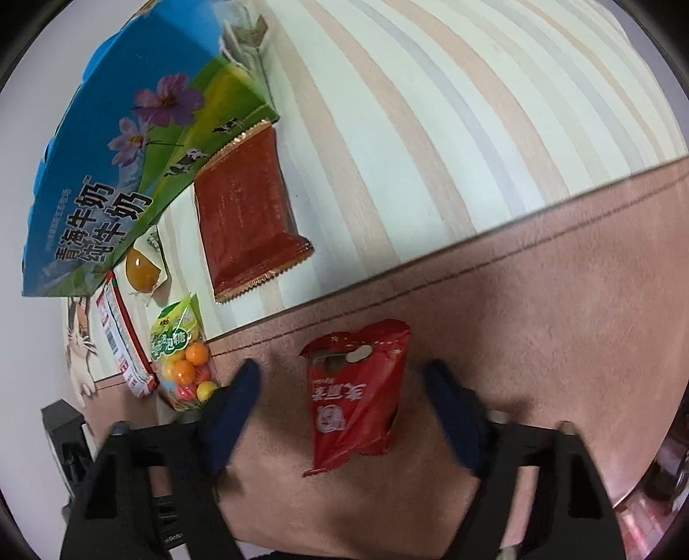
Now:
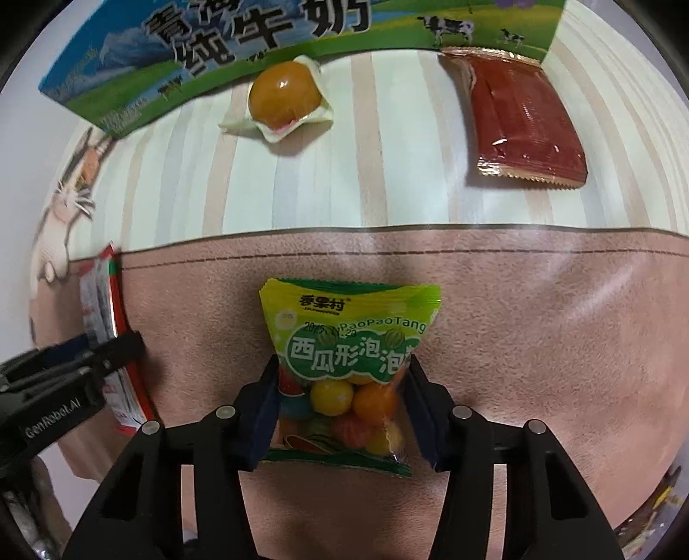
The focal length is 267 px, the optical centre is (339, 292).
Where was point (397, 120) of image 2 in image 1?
[188, 267]
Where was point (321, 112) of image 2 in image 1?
[162, 274]
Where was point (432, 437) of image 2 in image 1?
on the gripper
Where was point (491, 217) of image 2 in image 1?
[239, 322]
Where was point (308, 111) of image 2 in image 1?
[153, 280]
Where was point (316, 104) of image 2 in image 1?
[154, 274]
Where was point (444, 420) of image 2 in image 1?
on the gripper
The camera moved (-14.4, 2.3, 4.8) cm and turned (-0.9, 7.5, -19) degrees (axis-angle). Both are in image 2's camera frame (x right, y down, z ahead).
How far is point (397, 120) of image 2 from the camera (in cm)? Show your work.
Match in image 1: (188, 267)
Lens distortion: too large to triangulate
Estimated depth ≈ 10.5 cm
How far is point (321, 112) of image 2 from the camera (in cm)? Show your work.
Match in image 1: (162, 274)
Lens distortion: too large to triangulate
Estimated depth ≈ 10.7 cm
